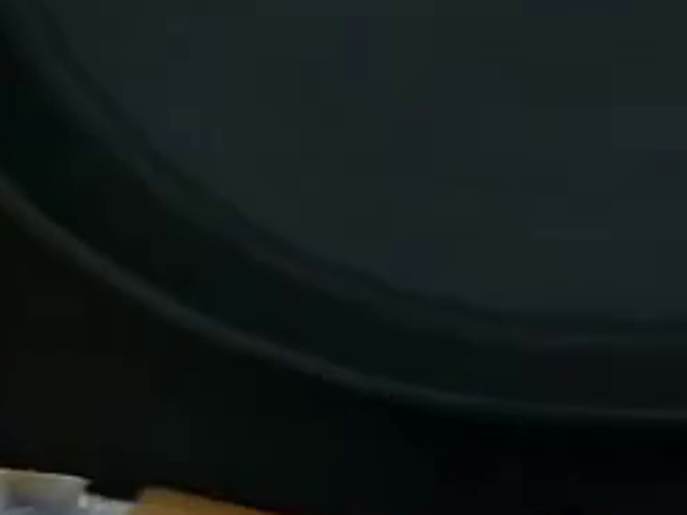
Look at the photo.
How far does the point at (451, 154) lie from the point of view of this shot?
Looks like 14.7 cm.
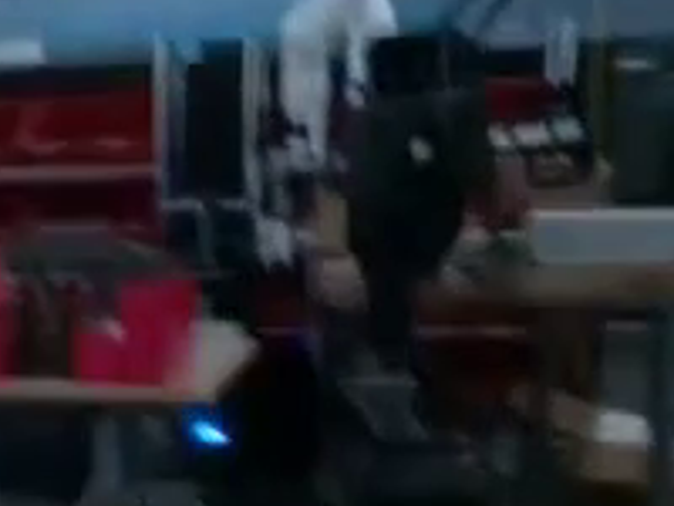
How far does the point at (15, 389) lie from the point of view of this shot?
Looks like 224.0 cm.
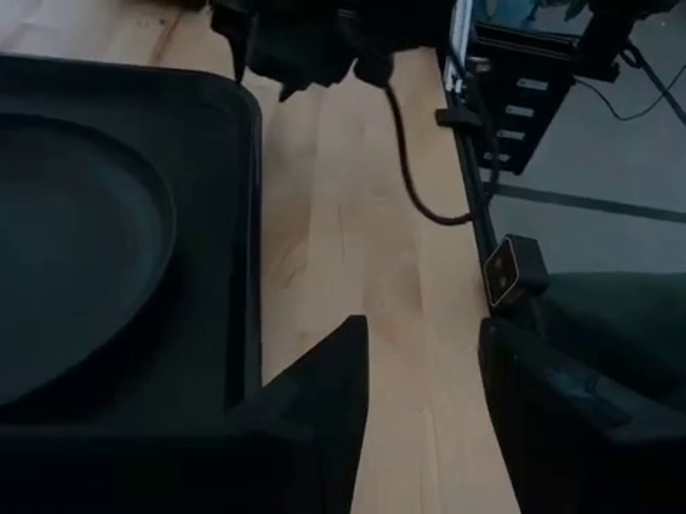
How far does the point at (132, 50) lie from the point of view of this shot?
Looks like 52.9 cm.
